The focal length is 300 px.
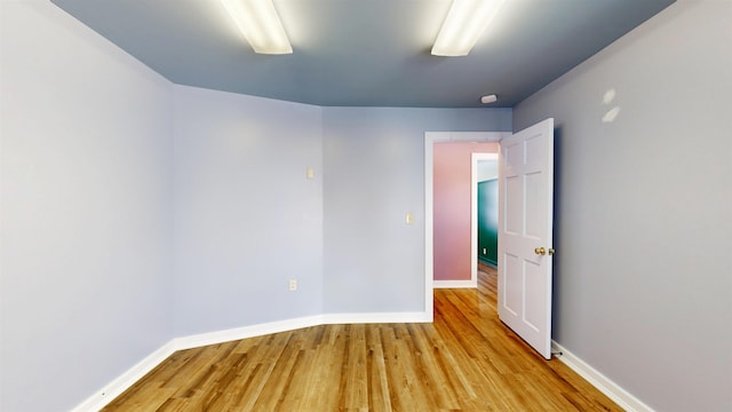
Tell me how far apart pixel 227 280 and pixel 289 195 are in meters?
1.00

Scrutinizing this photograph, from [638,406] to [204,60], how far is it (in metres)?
3.61

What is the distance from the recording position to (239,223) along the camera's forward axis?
2812mm

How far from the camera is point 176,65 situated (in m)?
2.24

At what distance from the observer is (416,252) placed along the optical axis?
326 cm

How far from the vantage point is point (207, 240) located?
2.70 meters

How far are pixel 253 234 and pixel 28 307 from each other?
1535 millimetres

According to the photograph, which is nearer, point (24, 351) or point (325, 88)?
point (24, 351)

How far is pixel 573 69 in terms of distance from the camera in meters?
2.28

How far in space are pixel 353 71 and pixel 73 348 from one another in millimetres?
2527

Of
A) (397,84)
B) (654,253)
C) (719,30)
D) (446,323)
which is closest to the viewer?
(719,30)

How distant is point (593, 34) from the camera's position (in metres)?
1.82

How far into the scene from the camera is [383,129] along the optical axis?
3.22 metres

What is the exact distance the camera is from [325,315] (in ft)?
10.4

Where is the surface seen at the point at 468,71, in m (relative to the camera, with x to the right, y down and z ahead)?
(0.80, -1.05, 2.32)

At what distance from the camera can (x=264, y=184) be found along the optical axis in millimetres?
2916

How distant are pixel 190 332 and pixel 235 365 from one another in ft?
2.07

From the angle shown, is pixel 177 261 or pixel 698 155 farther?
pixel 177 261

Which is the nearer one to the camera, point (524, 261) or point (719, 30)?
point (719, 30)

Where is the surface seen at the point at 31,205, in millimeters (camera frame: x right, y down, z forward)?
(-1676, -3, 1487)

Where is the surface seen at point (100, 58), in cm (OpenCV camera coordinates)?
(-168, -93, 187)

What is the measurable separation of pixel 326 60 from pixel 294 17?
508mm

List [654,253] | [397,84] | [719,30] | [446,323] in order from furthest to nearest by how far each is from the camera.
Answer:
[446,323]
[397,84]
[654,253]
[719,30]
